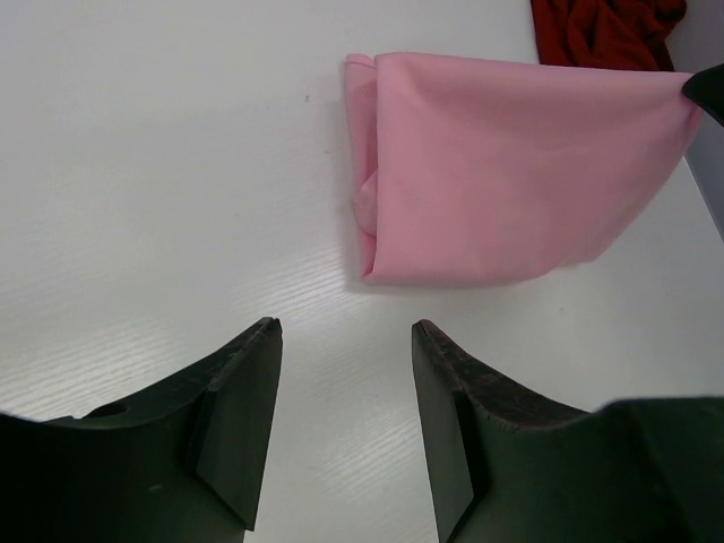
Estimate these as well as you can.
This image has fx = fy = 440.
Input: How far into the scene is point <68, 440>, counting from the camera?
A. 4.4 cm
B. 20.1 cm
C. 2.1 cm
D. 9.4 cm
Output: A.
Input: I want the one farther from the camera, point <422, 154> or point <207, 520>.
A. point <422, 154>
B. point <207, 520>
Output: A.
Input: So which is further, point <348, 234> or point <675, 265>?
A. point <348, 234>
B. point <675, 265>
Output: B.
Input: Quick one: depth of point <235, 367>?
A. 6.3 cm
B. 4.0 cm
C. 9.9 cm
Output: C.
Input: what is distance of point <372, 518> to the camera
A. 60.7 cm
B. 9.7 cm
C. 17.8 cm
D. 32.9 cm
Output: D.
